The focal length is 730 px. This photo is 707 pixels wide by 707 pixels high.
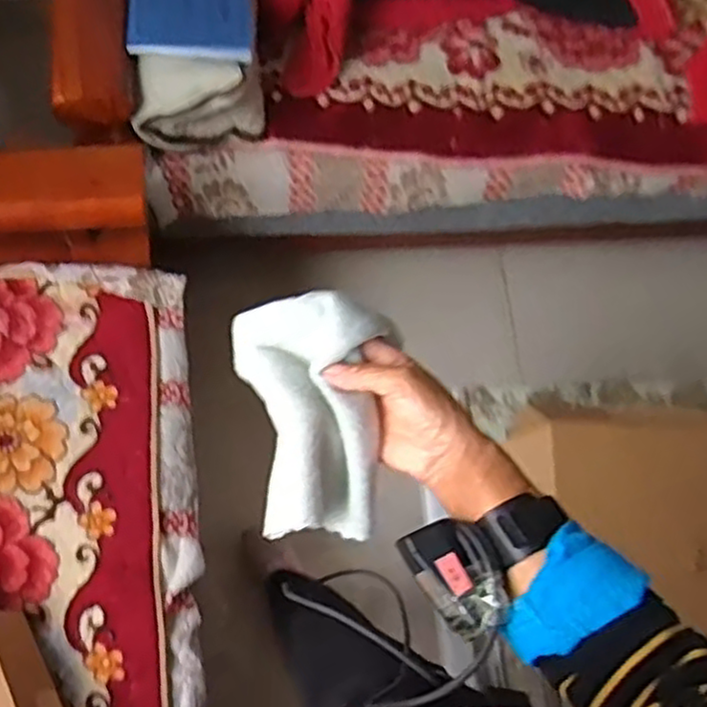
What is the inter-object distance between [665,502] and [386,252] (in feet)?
2.68

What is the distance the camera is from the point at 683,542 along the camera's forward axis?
980 mm

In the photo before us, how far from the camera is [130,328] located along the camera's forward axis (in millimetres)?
1048

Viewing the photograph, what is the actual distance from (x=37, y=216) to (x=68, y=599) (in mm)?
507

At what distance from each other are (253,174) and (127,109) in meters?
0.23

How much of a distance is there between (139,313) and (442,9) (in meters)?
0.74

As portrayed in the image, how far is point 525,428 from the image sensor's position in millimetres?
1067

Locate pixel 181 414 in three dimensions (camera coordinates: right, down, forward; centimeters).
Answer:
(-25.7, 9.2, 103.4)

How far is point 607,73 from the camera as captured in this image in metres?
1.36

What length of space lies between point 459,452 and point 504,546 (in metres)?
0.07

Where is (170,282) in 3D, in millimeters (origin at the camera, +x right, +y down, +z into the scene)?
(-284, -103, 1094)

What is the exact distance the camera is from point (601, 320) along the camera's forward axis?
1.57 meters

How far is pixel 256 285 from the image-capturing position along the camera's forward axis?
63.64 inches

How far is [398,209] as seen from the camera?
1313 mm

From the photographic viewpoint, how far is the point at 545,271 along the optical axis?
159.4 centimetres

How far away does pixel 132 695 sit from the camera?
2.728ft

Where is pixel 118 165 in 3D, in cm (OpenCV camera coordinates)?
(-31.4, -24.0, 94.7)
